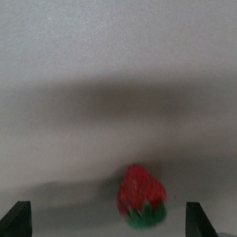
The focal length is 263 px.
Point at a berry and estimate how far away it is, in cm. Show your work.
Pixel: (141, 196)
Endpoints: (141, 166), (141, 227)
Apparent size = 227 - 166 = 61 px
Physical size ≈ 3.8 cm
Depth = focal length · physical size / apparent size = 263 · 3.8 / 61 = 16.4 cm
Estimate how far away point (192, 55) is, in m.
0.167
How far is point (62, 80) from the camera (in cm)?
16.4
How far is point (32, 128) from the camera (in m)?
0.169
